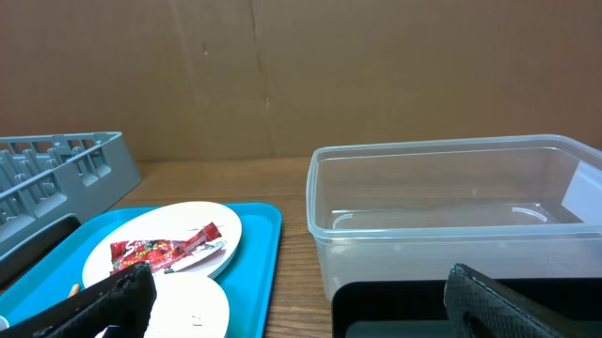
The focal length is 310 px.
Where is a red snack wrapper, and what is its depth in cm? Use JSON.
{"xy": [162, 253], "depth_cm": 36.1}
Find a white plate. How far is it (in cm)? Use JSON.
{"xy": [167, 223], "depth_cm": 43.2}
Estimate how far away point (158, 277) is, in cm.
33.0
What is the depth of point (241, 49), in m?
0.563
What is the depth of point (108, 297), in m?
0.073
